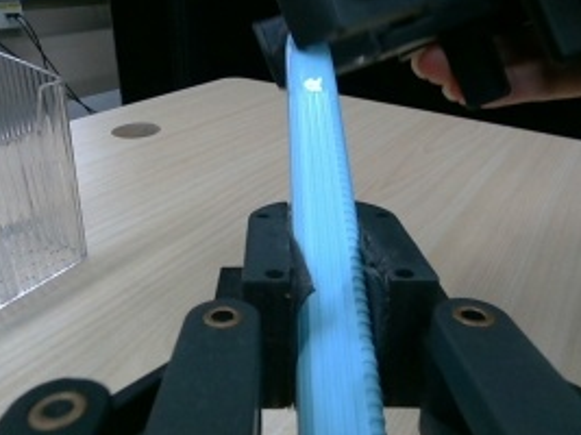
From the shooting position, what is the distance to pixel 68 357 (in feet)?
0.693

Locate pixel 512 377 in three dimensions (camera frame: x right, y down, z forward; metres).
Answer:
(0.026, 0.019, 0.057)

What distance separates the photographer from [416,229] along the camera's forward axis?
0.320m

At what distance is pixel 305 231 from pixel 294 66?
0.055m

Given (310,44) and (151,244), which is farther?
(151,244)

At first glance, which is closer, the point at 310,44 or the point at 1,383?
the point at 310,44

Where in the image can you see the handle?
(331,307)

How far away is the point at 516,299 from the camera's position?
0.848 ft

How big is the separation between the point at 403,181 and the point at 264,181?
0.113 metres

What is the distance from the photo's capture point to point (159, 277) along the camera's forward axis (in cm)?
26.5

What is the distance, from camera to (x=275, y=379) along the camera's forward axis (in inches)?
2.98

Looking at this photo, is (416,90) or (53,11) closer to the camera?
(416,90)

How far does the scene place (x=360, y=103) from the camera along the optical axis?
58.3 cm

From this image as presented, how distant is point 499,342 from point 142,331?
0.641 ft

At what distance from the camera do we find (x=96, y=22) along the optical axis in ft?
5.618

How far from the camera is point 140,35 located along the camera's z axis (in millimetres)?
1421

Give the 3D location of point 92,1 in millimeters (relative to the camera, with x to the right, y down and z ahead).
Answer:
(-715, -782, 1668)

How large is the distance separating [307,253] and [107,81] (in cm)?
197.7
